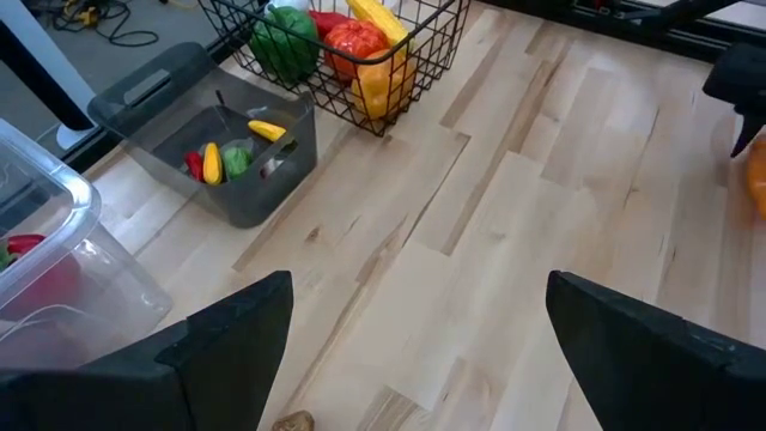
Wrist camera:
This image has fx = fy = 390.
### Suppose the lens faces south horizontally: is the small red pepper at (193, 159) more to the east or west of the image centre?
east

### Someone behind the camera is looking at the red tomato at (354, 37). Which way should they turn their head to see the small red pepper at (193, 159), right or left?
left

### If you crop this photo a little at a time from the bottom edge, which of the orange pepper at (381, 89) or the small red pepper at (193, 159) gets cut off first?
the small red pepper

